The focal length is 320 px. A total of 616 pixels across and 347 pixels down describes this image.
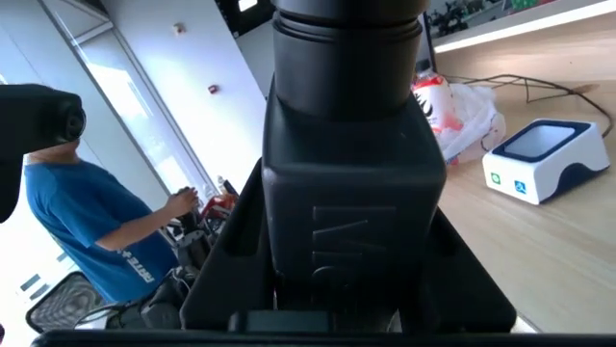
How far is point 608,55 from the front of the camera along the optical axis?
583mm

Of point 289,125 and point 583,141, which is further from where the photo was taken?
point 583,141

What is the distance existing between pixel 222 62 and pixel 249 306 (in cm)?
393.0

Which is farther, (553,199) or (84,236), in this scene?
(84,236)

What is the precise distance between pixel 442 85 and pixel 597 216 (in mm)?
308

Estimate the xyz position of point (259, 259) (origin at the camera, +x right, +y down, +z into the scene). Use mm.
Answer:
(-12, 21, 78)

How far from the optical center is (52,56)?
104.95 inches

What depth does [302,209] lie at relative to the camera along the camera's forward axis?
0.06 m

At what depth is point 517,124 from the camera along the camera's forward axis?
62.3cm

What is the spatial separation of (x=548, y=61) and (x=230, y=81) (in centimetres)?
343.2

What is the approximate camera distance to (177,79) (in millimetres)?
3662

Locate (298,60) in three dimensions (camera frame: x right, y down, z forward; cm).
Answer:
(-0.2, -2.3, 6.2)

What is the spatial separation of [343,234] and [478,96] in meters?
0.64

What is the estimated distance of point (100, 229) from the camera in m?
1.02

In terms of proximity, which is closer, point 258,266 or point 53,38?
point 258,266

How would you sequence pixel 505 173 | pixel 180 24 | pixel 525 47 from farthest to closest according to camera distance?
pixel 180 24 > pixel 525 47 > pixel 505 173

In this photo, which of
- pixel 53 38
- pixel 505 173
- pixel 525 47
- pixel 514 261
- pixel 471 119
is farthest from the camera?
pixel 53 38

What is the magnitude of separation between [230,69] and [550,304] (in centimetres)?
380.4

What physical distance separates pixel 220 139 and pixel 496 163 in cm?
370.6

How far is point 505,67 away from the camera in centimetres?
83.6

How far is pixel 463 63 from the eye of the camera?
997mm

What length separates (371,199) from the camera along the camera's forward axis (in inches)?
2.41

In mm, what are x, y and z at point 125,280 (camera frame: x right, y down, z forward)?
(-655, 383, 1127)
